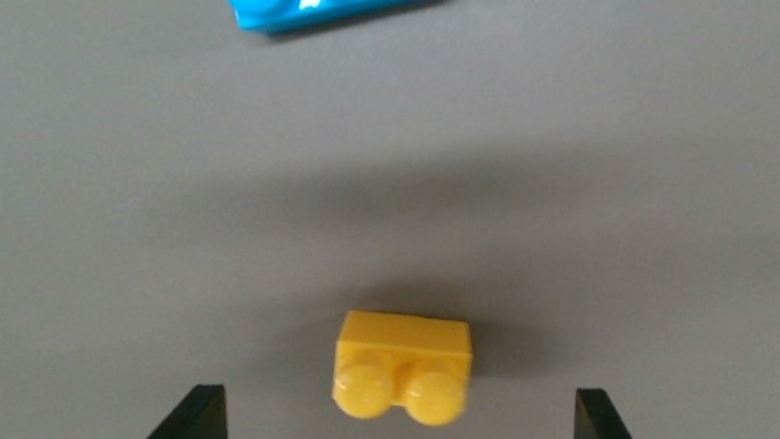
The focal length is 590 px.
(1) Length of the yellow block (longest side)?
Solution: 6.3 cm
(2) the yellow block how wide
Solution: 4.4 cm
